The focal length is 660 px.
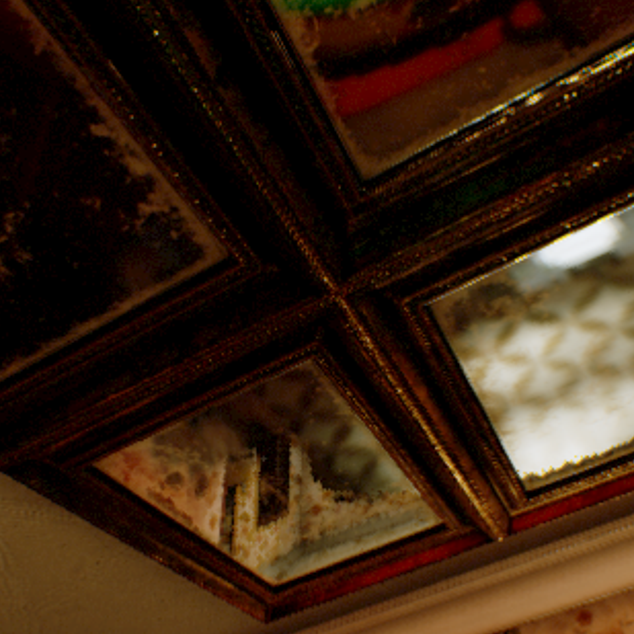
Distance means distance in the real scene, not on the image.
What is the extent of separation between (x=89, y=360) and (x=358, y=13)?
2.94 feet

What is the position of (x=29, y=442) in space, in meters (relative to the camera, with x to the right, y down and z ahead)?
(-0.71, 0.31, 1.57)

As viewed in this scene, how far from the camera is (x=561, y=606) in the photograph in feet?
8.02

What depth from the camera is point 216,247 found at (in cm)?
135

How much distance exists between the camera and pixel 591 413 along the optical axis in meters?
1.98

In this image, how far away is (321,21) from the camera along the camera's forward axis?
110cm

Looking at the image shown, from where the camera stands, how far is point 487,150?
50.5 inches

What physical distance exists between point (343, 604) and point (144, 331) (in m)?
1.79

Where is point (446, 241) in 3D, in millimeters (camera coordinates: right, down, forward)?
(262, -149, 1380)

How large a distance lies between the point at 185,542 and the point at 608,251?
149 cm

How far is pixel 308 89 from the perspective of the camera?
1.17 meters

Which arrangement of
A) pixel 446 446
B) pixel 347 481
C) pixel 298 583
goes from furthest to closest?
pixel 298 583 > pixel 347 481 > pixel 446 446

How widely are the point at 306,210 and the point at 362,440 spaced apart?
0.83 m

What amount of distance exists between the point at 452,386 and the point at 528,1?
925 mm

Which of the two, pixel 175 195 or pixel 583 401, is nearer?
pixel 175 195

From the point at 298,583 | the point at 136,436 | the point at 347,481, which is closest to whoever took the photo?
the point at 136,436

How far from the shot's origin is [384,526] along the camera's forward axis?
2.24 meters

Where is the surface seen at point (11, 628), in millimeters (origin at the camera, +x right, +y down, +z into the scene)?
(-1176, 1201, 2369)

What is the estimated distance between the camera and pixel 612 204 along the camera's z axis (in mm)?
1423

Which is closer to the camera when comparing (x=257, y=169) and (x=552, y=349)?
(x=257, y=169)

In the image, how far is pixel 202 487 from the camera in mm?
1911

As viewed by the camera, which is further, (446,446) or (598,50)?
(446,446)

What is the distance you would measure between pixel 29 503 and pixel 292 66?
4.78ft
